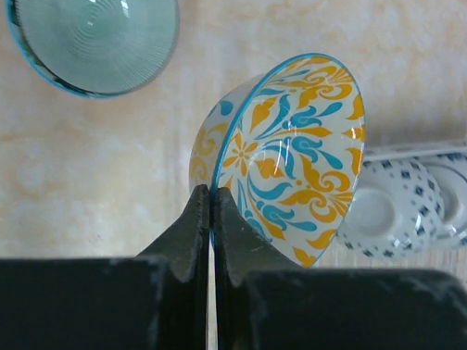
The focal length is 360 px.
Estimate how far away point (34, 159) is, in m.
0.344
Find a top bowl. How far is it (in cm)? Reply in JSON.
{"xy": [93, 11], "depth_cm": 27.3}
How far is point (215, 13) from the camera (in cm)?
37.7
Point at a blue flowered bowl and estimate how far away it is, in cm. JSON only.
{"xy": [280, 141], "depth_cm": 23.0}
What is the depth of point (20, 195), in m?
0.344
